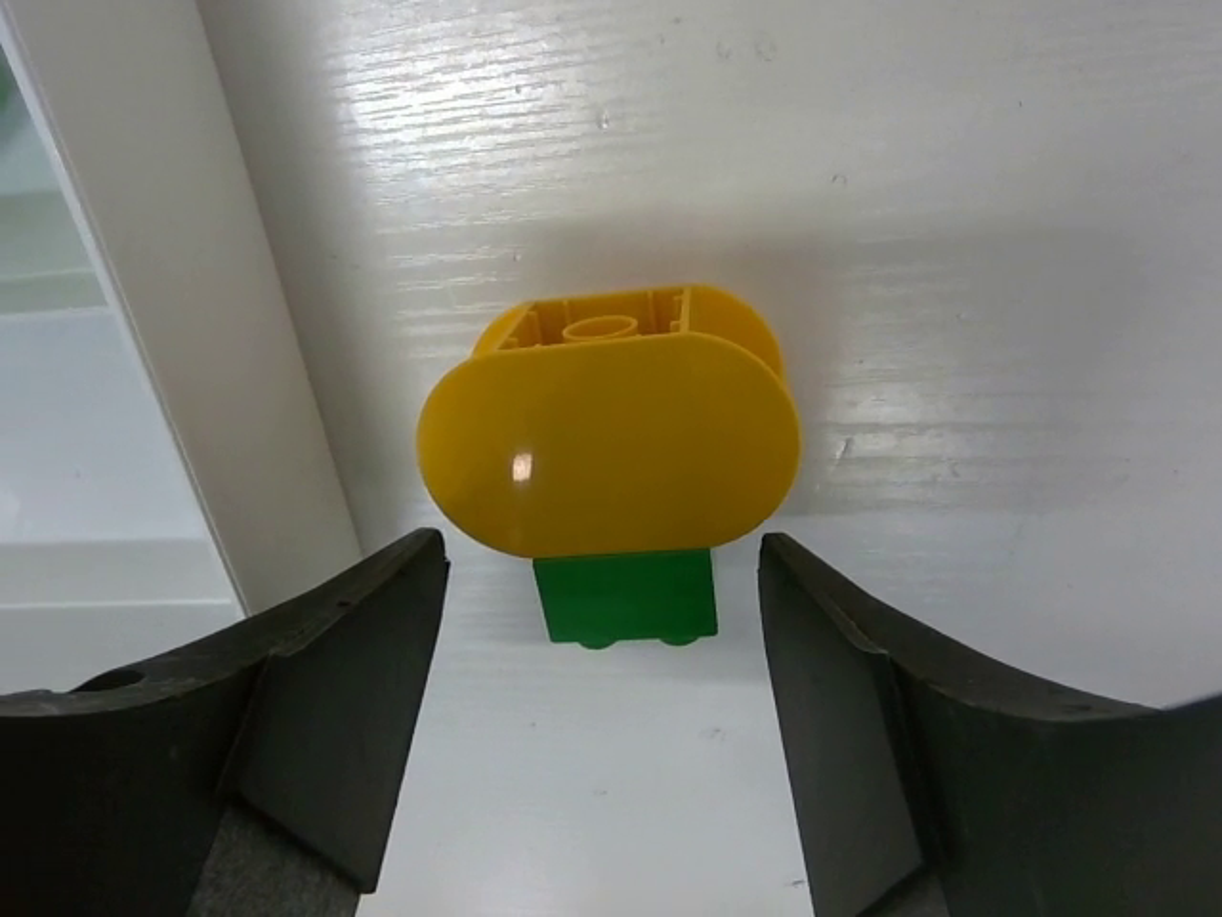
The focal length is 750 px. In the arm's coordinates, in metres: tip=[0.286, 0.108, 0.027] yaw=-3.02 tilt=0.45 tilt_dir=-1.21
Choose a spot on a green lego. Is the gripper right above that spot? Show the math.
Green lego: pixel (627, 597)
Going straight down, the gripper lands at: (598, 549)
Error right in the picture ~ 0.007 m
Error up in the picture ~ 0.001 m
Picture right, in the arm's axes = (cos(yaw), sin(yaw)) = (cos(-3.02), sin(-3.02)) = (-0.993, -0.121)
Picture up, in the arm's axes = (-sin(yaw), cos(yaw)) = (0.121, -0.993)
Move = error right * picture right + error up * picture up = 0.007 * (-0.993, -0.121) + 0.001 * (0.121, -0.993) = (-0.007, -0.002) m
Target = tip + move = (0.286, 0.108) + (-0.007, -0.002) = (0.279, 0.106) m
Distance to move = sqrt((-0.007)**2 + (-0.002)**2) = 0.007 m
Lined up (within 0.02 m)? 0.007 < 0.02, so yes
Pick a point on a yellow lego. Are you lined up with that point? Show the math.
Yellow lego: pixel (608, 444)
Going straight down, the gripper lands at: (598, 549)
Error right in the picture ~ 0.005 m
Error up in the picture ~ 0.033 m
Picture right, in the arm's axes = (cos(yaw), sin(yaw)) = (cos(-3.02), sin(-3.02)) = (-0.993, -0.121)
Picture up, in the arm's axes = (-sin(yaw), cos(yaw)) = (0.121, -0.993)
Move = error right * picture right + error up * picture up = 0.005 * (-0.993, -0.121) + 0.033 * (0.121, -0.993) = (-0.001, -0.033) m
Target = tip + move = (0.286, 0.108) + (-0.001, -0.033) = (0.285, 0.075) m
Distance to move = sqrt((-0.001)**2 + (-0.033)**2) = 0.033 m
Lined up (within 0.02 m)? 0.033 >= 0.02, so no
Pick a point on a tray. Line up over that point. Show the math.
Tray: pixel (136, 287)
Going straight down, the gripper lands at: (598, 549)
Error right in the picture ~ -0.064 m
Error up in the picture ~ 0.056 m
Picture right, in the arm's axes = (cos(yaw), sin(yaw)) = (cos(-3.02), sin(-3.02)) = (-0.993, -0.121)
Picture up, in the arm's axes = (-sin(yaw), cos(yaw)) = (0.121, -0.993)
Move = error right * picture right + error up * picture up = -0.064 * (-0.993, -0.121) + 0.056 * (0.121, -0.993) = (0.070, -0.048) m
Target = tip + move = (0.286, 0.108) + (0.070, -0.048) = (0.356, 0.060) m
Distance to move = sqrt(0.070**2 + (-0.048)**2) = 0.085 m
Lined up to begin with (within 0.02 m)? 0.085 >= 0.02, so no
